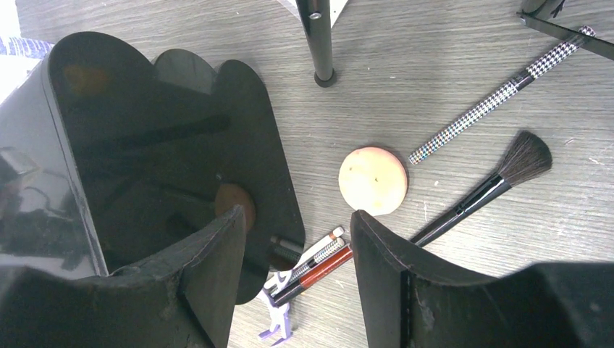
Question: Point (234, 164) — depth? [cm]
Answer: Close to 26.8 centimeters.

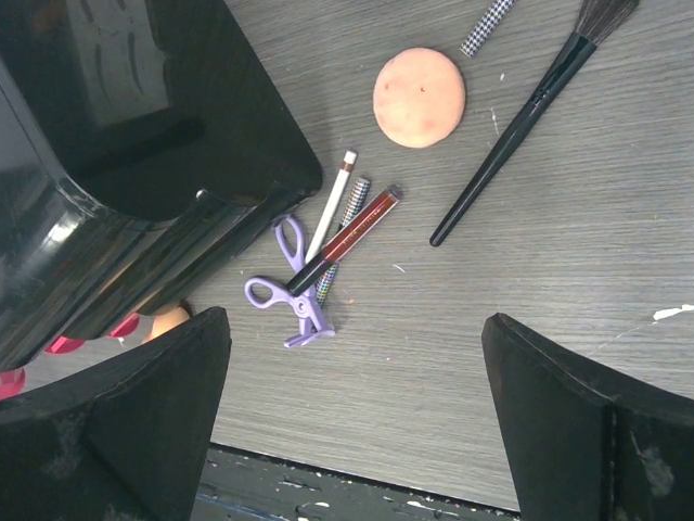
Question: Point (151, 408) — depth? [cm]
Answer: Close to 9.6 centimeters.

